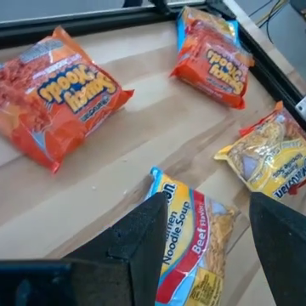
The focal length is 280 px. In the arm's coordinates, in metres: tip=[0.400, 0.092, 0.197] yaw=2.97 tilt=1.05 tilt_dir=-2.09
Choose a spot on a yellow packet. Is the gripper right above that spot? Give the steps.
Yellow packet: pixel (275, 157)
Where the gripper would land: (86, 283)
Offset right in the image ≈ 0.222 m
Offset up in the image ≈ 0.178 m
Image right, in the arm's axes = (cos(yaw), sin(yaw)) = (cos(2.97), sin(2.97)) = (-0.985, 0.171)
Image up, in the arm's axes = (-sin(yaw), cos(yaw)) = (-0.171, -0.985)
Move = offset right · image right + offset up · image up = 0.222 · (-0.985, 0.171) + 0.178 · (-0.171, -0.985) = (-0.249, -0.137) m
Target = tip + move = (0.400, 0.092) + (-0.249, -0.137) = (0.151, -0.045) m
Length of the move = √((-0.249)² + (-0.137)²) = 0.284 m
Lined up (within 0.02 m)? 0.284 ≥ 0.02, so no
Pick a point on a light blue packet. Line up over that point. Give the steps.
Light blue packet: pixel (186, 223)
Where the gripper would land: (86, 283)
Offset right in the image ≈ 0.082 m
Offset up in the image ≈ 0.060 m
Image right, in the arm's axes = (cos(yaw), sin(yaw)) = (cos(2.97), sin(2.97)) = (-0.985, 0.171)
Image up, in the arm's axes = (-sin(yaw), cos(yaw)) = (-0.171, -0.985)
Move = offset right · image right + offset up · image up = 0.082 · (-0.985, 0.171) + 0.060 · (-0.171, -0.985) = (-0.091, -0.045) m
Target = tip + move = (0.400, 0.092) + (-0.091, -0.045) = (0.309, 0.047) m
Length of the move = √((-0.091)² + (-0.045)²) = 0.102 m
Lined up already (within 0.02 m)? 0.102 ≥ 0.02, so no
